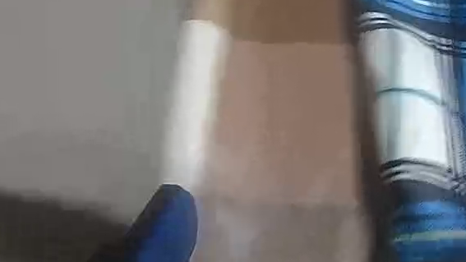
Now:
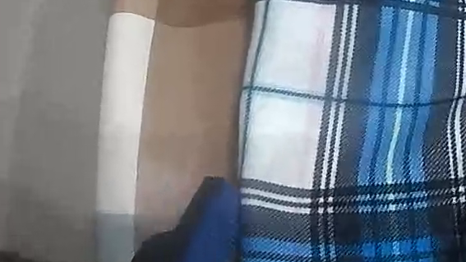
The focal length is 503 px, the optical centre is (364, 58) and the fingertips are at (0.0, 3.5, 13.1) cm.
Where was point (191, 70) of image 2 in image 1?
[259, 78]
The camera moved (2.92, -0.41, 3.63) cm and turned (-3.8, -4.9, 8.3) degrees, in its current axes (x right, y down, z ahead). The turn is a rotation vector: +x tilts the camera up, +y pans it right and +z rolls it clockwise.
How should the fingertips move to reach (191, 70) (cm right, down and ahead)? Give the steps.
Match in image 1: (259, 78)
Lens distortion: small
Corrected for the turn = (259, 78) rotated by (3.8, 4.9, -8.3) degrees = (305, 56)
Disparity in x = 305 - 191 = 114 px
Pixels from centre = 305 - 364 = -59 px
Depth = (focal length * move right - pixels from centre * move ahead) / disparity = (503 * 2.92 - (-59) * 3.63) / 114 = (1468.76 - (-214.17)) / 114 = 1682.93 / 114 = 14.8 cm
Right of the camera ~ -5.3 cm
Down from the camera ~ 0.3 cm
Offset = (right, down, depth) - fingertips = (-5.3, 0.3, 14.8) - (0.0, 3.5, 13.1) = (-5.3, -3.2, 1.7) cm
Between the fingers? no
